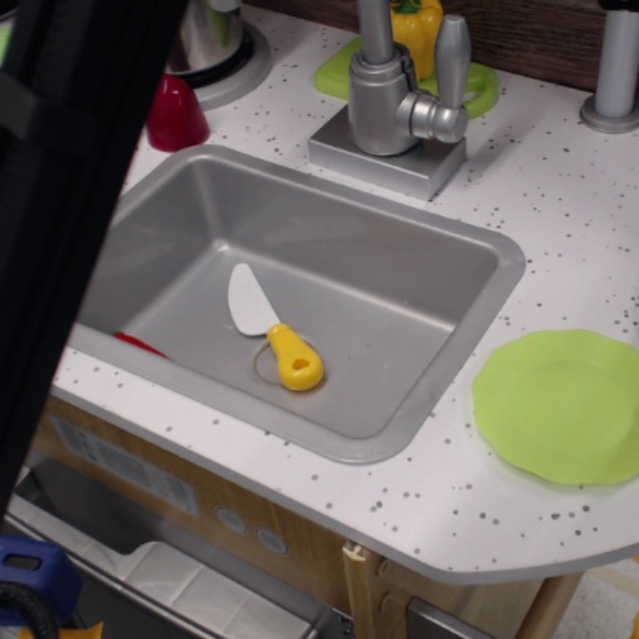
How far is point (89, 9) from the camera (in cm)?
15.3
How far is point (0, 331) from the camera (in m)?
0.170
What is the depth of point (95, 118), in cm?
16.4
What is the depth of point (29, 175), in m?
0.159
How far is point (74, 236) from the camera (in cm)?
17.3
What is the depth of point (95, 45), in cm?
15.7
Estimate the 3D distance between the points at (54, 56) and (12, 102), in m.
0.013
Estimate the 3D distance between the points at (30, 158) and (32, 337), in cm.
3.7
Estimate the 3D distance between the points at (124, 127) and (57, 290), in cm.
3.4
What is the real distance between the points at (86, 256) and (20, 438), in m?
0.041
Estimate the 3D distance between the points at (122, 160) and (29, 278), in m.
0.028
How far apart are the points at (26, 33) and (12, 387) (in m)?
0.066
